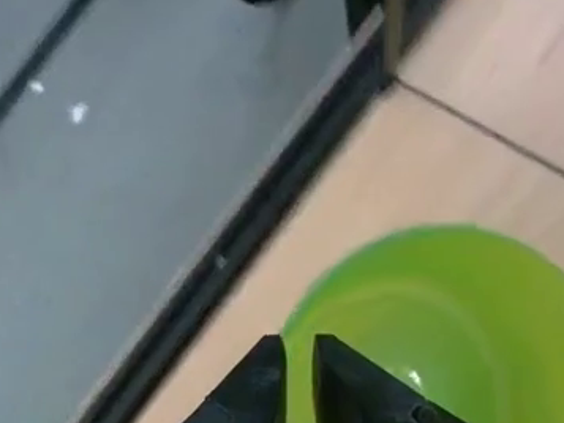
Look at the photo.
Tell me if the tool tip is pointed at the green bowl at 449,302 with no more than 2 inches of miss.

No.

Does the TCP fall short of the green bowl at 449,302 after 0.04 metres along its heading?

Yes.

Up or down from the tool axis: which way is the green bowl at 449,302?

Down.

